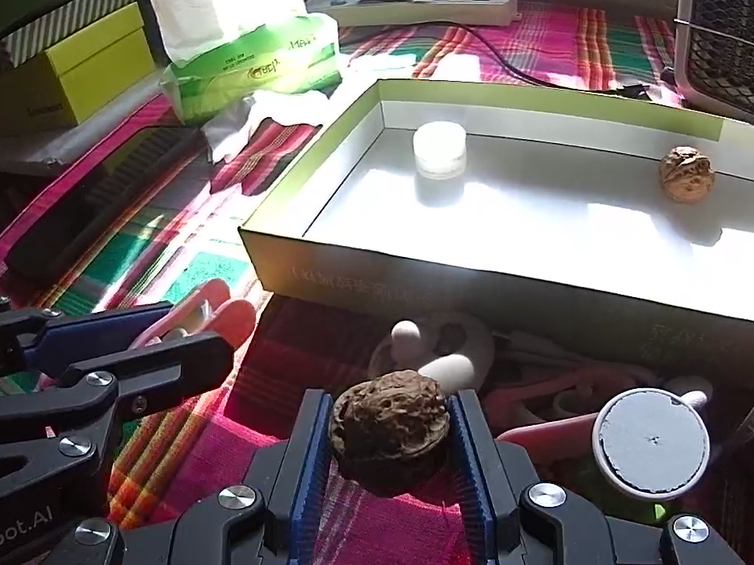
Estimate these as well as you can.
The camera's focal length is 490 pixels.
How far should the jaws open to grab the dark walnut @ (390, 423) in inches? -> 1.1 inches.
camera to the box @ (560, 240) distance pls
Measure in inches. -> 8.0 inches.
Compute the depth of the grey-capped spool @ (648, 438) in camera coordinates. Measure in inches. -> 4.3 inches.
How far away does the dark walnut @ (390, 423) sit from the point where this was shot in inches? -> 4.0 inches.
